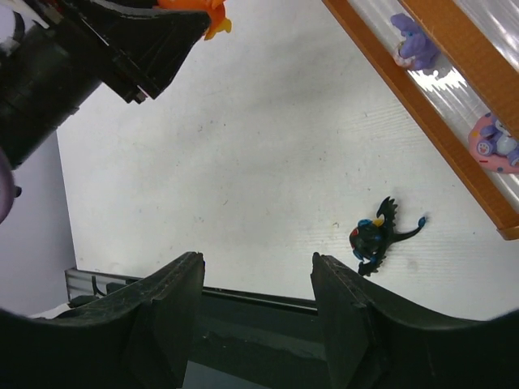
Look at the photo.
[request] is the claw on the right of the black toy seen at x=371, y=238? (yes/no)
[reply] No.
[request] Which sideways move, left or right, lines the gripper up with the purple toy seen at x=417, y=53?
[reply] right
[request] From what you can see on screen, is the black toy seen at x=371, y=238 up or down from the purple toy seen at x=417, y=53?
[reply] down
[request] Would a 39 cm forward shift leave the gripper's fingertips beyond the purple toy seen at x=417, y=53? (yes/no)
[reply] Yes.
